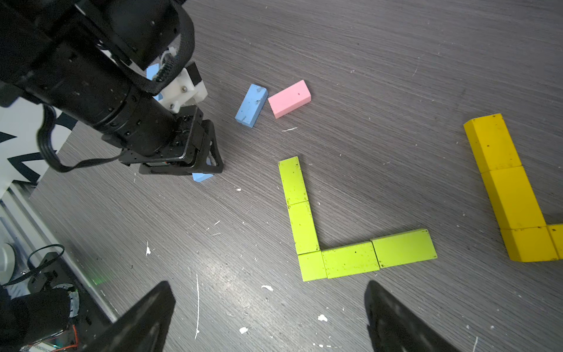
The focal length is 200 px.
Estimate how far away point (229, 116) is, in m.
0.34
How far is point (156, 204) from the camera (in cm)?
34.0
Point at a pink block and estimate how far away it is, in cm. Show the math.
Position in the image: (294, 97)
Edge pixels: (272, 108), (308, 89)
Apparent size = √((308 - 272)² + (108 - 89)²) = 41 px
Actual size ≈ 6.0 cm
Depth = focal length · actual size / apparent size = 200 · 6.0 / 41 = 29.3 cm
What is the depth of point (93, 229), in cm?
36.5
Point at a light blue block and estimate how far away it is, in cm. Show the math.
Position in the image: (255, 99)
Edge pixels: (242, 124), (261, 87)
Apparent size = √((261 - 242)² + (124 - 87)²) = 42 px
Actual size ≈ 6.3 cm
Depth = focal length · actual size / apparent size = 200 · 6.3 / 42 = 30.0 cm
